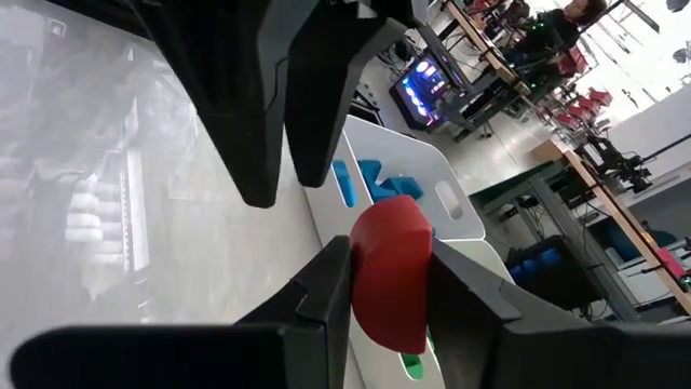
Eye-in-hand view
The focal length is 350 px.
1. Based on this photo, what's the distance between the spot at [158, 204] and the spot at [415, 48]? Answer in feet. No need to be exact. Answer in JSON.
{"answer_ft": 13}
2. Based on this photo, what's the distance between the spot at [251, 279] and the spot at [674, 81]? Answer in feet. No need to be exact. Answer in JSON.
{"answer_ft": 17}
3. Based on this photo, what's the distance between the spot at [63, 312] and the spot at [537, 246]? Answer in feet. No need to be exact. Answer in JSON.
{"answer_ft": 9}
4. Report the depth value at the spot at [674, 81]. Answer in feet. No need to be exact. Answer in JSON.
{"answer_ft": 12}
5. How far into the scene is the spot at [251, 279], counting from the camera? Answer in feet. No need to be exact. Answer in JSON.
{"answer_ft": 1}
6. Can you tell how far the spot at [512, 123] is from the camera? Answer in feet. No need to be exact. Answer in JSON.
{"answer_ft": 15}
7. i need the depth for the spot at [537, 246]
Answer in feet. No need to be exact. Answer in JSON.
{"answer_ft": 8}
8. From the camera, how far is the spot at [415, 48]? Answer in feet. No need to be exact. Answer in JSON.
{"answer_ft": 12}
